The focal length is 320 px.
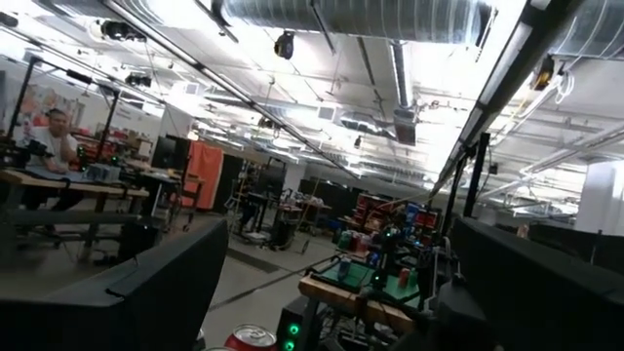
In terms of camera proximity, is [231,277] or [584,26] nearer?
[584,26]

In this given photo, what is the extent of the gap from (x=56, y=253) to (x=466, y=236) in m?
4.057

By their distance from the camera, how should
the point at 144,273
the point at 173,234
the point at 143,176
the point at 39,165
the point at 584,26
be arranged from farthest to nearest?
1. the point at 173,234
2. the point at 143,176
3. the point at 39,165
4. the point at 584,26
5. the point at 144,273

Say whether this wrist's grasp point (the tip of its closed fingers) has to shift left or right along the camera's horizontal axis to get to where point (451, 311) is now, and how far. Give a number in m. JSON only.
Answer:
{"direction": "right", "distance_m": 0.123}

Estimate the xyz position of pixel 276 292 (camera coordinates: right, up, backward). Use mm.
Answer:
(-448, -1358, -3761)

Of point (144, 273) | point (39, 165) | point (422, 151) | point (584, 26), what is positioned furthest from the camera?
point (422, 151)

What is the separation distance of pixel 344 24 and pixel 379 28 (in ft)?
0.937

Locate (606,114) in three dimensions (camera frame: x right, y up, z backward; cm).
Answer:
(331.5, 72.0, -353.4)

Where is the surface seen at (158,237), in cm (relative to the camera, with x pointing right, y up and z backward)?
(-161.1, -61.4, -325.5)

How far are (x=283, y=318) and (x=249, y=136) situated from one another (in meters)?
4.332

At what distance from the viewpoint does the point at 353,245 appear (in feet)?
7.219

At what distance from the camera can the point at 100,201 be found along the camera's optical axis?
3338mm

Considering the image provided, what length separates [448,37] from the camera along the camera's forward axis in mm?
2303

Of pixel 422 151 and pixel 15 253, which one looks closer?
pixel 15 253

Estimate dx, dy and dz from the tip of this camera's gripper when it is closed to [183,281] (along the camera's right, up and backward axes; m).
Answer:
(-0.042, -0.006, 0.032)

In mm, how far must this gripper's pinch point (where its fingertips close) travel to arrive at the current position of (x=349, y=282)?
1833

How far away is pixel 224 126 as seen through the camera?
597.8 centimetres

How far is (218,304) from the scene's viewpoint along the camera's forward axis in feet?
10.072

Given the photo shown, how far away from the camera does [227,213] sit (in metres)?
5.747

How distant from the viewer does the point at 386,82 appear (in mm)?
4397

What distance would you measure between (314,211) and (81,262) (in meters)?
3.724

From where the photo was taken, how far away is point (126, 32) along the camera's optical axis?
4.378 meters

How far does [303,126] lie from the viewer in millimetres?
5873

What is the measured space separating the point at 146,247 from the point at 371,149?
13.024 feet

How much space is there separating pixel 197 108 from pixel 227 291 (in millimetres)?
3777

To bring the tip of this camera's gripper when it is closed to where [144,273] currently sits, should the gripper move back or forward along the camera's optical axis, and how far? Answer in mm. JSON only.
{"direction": "back", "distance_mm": 43}

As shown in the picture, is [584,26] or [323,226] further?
[323,226]
